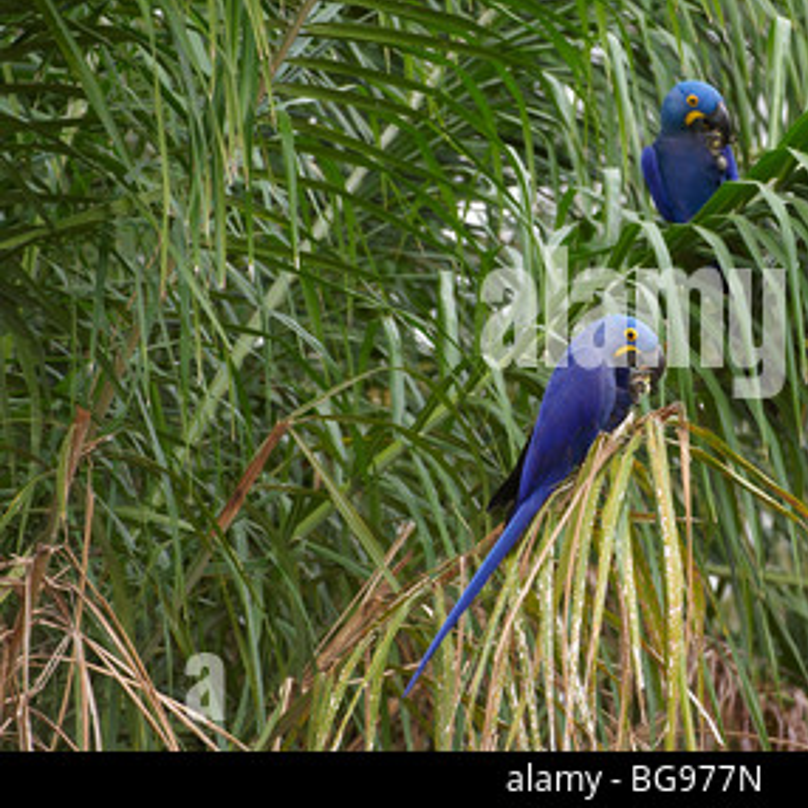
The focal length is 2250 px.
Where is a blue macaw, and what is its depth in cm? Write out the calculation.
Position in the image: (566, 433)
Endpoints: (408, 693), (637, 320)
Apparent span = sqrt((637 - 408)^2 + (693 - 320)^2) = 438 px
Actual span ≈ 88.0 cm
Distance from the camera = focal length * actual span / apparent span = 2250 * 88.0 / 438 = 452.1 cm
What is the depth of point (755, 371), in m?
4.67
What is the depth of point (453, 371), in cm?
492.4
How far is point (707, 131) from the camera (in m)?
5.78
